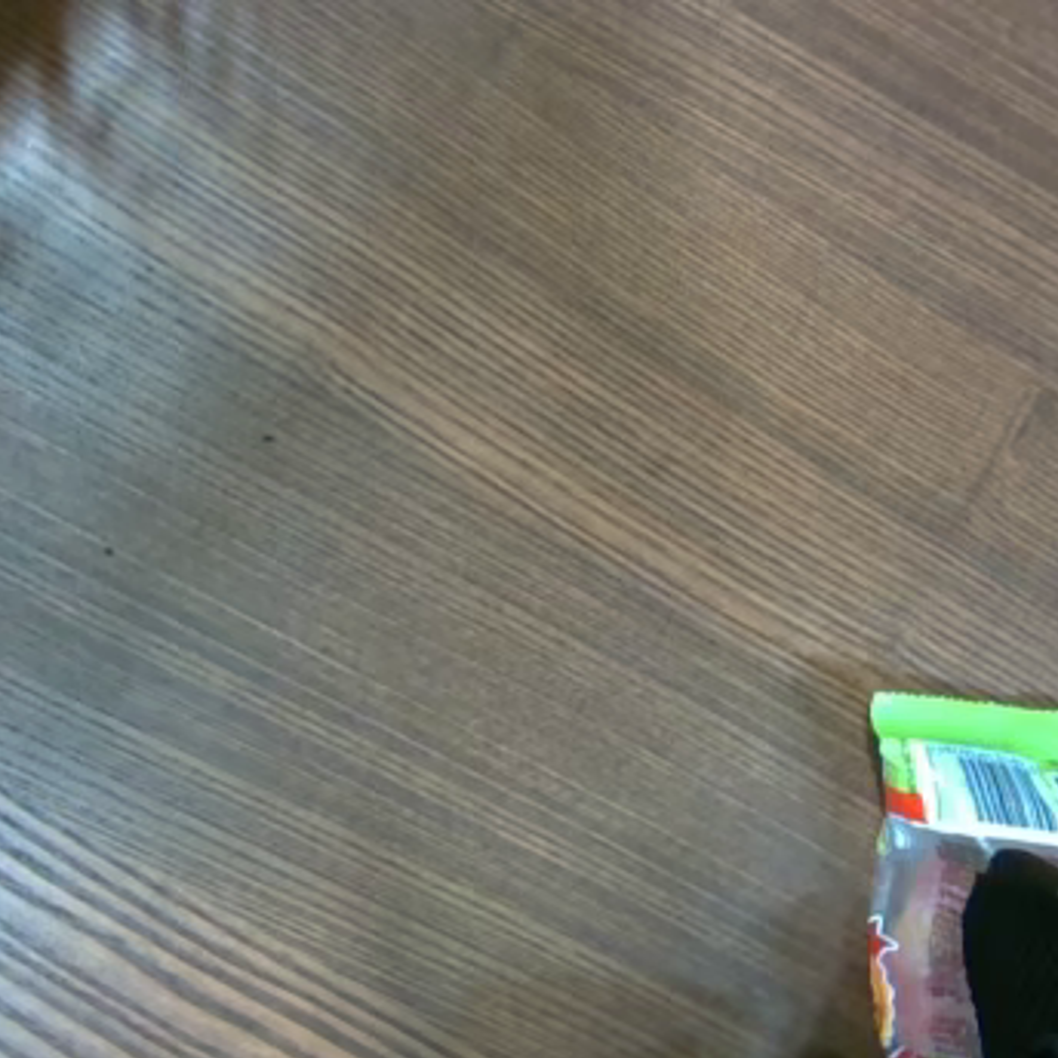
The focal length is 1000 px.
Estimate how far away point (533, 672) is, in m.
0.247
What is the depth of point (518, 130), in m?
0.248
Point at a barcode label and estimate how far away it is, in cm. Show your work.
Pixel: (988, 788)
Edges: (930, 787), (1056, 796)
Span in the image = √((1056 - 930)² + (796 - 787)²) = 126 px
Actual span ≈ 3.3 cm
Distance from the camera = focal length × actual span / span in the image = 1000 × 3.3 / 126 = 26.2 cm
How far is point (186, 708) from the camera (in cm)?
23.9
